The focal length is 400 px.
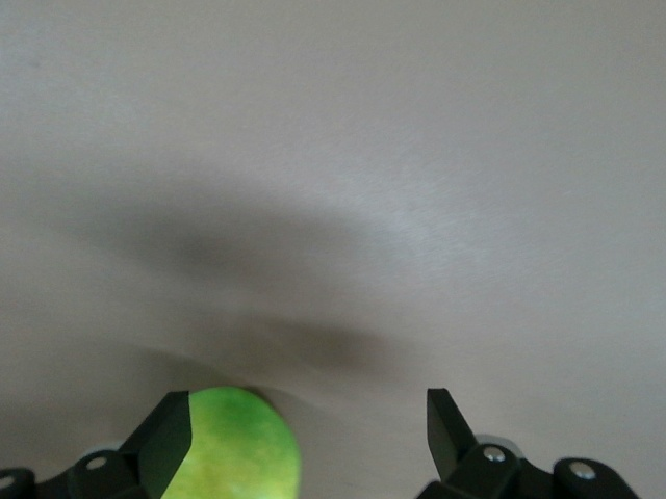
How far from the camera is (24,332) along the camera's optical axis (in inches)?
8.50

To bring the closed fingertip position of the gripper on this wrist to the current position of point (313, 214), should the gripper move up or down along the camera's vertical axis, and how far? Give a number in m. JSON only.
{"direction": "up", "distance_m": 0.079}

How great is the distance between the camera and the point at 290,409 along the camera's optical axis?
0.732 ft

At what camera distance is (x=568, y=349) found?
0.735 feet

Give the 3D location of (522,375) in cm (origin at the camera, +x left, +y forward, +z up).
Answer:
(-10.5, 22.4, -7.0)

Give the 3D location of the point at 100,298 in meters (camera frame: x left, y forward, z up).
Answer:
(0.127, 0.216, -0.026)

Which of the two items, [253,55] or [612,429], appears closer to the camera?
[253,55]

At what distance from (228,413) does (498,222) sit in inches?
6.60

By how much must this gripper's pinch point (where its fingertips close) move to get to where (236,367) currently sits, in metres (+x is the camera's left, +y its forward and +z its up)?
(0.043, 0.057, -0.004)

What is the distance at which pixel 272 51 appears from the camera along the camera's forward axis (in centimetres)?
20.7

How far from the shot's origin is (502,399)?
22.5cm

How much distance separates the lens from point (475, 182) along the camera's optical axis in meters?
0.215

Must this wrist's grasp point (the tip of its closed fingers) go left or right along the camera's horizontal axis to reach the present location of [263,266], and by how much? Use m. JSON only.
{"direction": "left", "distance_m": 0.028}

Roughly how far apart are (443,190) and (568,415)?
147mm

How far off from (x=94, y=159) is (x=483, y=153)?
206 millimetres

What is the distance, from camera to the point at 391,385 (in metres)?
0.223

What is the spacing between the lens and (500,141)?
0.214 metres

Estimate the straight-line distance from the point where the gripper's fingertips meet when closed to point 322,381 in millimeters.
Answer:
60

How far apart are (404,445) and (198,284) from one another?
0.146 meters

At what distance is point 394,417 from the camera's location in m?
0.225

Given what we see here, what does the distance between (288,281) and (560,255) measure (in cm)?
14.9

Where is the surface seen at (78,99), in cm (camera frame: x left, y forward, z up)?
(13.3, 20.7, 7.9)
